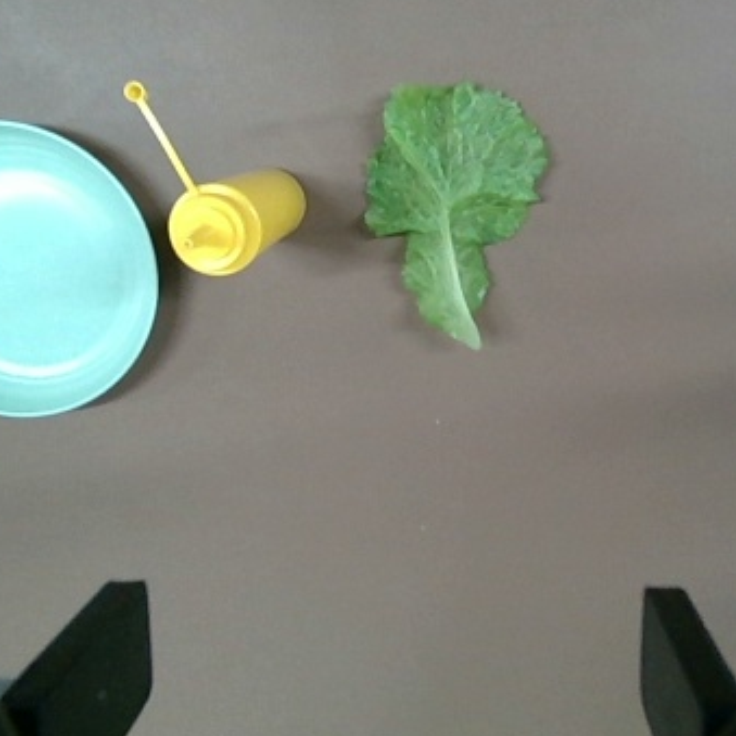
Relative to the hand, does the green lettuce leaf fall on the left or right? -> Right.
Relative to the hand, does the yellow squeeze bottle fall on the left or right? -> Left.
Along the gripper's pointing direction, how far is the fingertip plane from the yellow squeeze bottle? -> ~0.267 metres.
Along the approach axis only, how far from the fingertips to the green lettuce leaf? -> ~0.394 metres.
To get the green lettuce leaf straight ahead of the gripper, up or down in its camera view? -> Up.
